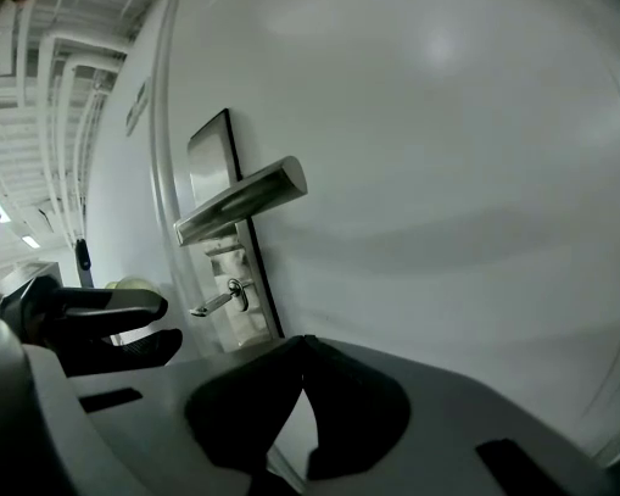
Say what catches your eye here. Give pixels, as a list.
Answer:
- key (217,301)

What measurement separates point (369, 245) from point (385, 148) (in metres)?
0.072

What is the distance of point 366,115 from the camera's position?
0.379ft

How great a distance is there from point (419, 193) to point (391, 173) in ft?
0.078

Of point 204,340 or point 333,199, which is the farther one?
point 204,340

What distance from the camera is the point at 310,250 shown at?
0.157 m

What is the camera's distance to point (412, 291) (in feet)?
0.419

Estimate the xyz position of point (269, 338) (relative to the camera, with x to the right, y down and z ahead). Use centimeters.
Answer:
(-4.4, 9.9, 18.8)

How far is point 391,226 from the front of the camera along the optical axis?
12.6cm

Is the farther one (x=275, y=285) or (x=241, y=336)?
(x=241, y=336)

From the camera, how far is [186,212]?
21.7 centimetres

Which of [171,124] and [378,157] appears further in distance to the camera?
[171,124]

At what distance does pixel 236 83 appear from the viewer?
15.2 centimetres

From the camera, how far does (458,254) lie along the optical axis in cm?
10.9

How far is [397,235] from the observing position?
0.410 ft

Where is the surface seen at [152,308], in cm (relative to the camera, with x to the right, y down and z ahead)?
(-12.2, 4.8, 11.4)

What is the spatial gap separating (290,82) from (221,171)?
0.355 ft

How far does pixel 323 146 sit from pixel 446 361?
20.7cm
